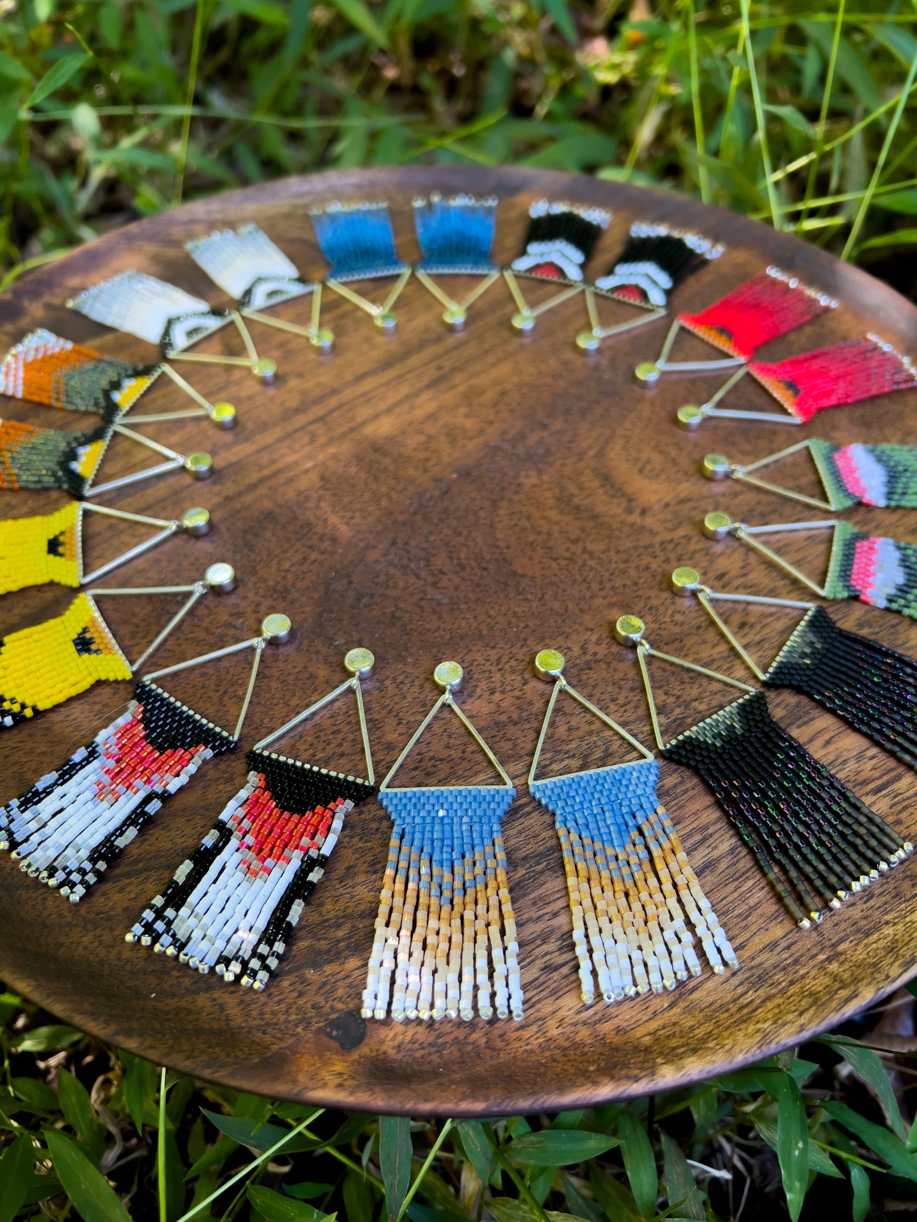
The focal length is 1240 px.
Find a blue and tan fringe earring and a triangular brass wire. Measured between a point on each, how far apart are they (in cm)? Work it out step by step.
Blue and tan fringe earring: at (445, 895), depth ≈ 21.1 cm
Triangular brass wire: at (421, 730), depth ≈ 22.7 cm
Difference across the image ≈ 2.7 cm
Depth difference = 22.7 - 21.1 = 1.6 cm
Total distance = sqrt(difference across the image^2 + depth difference^2) = sqrt(2.7^2 + 1.6^2) = 3.1 cm
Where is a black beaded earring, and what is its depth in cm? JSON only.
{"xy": [775, 796], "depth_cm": 22.0}
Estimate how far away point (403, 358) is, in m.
0.283
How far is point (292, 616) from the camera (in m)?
0.242
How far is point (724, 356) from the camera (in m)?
0.281
